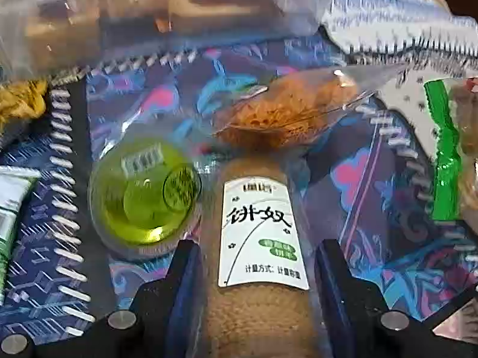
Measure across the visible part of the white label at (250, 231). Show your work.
True size ≈ 2.4 cm
Opposite edges: (222, 231), (296, 233)
Apparent size = sqrt((296 - 222)^2 + (233 - 231)^2) = 74 px
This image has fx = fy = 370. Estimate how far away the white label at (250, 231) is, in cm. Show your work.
Depth = focal length * true size / apparent size = 370 * 2.4 / 74 = 12.0 cm
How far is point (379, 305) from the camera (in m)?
0.08
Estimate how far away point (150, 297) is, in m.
0.09
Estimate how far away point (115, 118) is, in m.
0.21
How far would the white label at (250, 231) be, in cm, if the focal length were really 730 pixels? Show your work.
Depth = focal length * true size / apparent size = 730 * 2.4 / 74 = 23.7 cm
